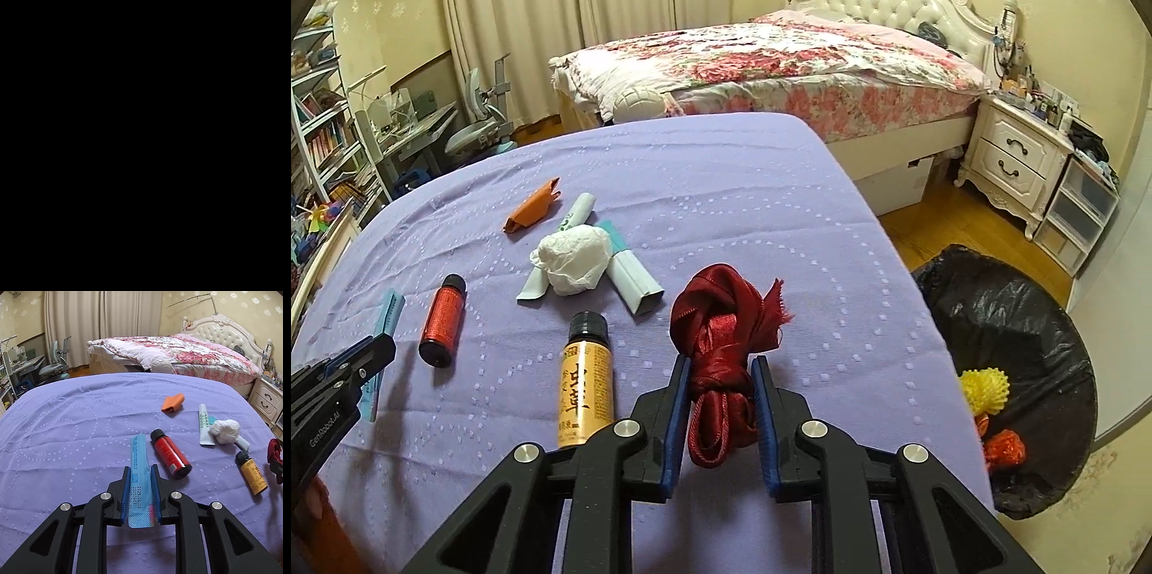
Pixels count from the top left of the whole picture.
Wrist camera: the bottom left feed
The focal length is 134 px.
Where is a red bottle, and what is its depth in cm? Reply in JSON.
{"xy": [170, 454], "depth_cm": 14.8}
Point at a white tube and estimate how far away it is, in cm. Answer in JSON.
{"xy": [205, 426], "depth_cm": 19.9}
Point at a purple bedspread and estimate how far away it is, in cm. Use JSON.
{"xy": [62, 432], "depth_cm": 19.4}
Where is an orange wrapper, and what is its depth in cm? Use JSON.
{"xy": [172, 402], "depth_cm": 23.4}
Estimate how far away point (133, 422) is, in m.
0.215
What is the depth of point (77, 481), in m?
0.139
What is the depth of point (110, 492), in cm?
8.0
